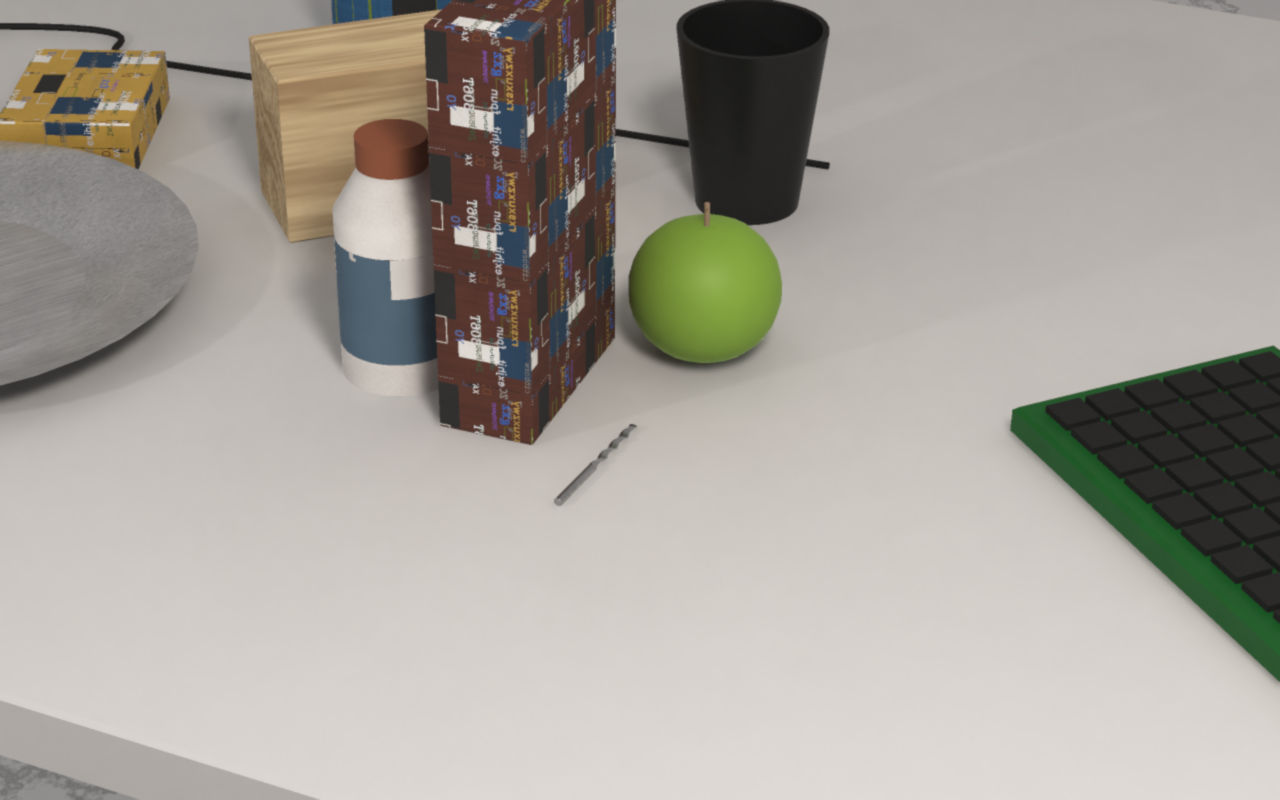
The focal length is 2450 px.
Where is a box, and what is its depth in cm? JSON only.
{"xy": [89, 102], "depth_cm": 120.8}
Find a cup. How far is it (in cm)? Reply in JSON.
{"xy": [750, 103], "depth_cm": 112.1}
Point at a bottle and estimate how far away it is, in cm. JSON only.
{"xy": [387, 262], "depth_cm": 99.4}
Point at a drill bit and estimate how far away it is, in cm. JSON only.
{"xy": [591, 467], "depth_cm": 97.6}
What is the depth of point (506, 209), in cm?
94.2
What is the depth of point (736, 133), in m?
1.132
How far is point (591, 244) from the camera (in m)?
1.016
